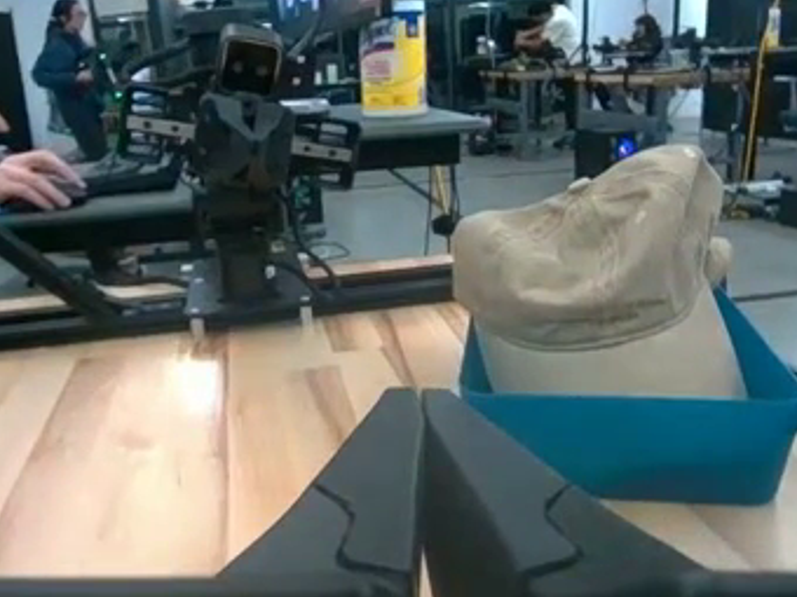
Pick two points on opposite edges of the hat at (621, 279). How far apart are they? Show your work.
Actual size ≈ 18.4 cm
Edges: (455, 296), (728, 269)
Size in the image = √((728 - 455)² + (296 - 269)²) = 274 px
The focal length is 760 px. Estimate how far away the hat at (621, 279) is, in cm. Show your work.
Depth = focal length × actual size / size in the image = 760 × 18.4 / 274 = 51.0 cm
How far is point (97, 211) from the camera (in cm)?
106.5
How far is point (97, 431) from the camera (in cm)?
55.6
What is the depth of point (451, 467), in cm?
8.3
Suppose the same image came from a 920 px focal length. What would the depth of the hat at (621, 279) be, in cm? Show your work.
Depth = focal length × actual size / size in the image = 920 × 18.4 / 274 = 61.8 cm
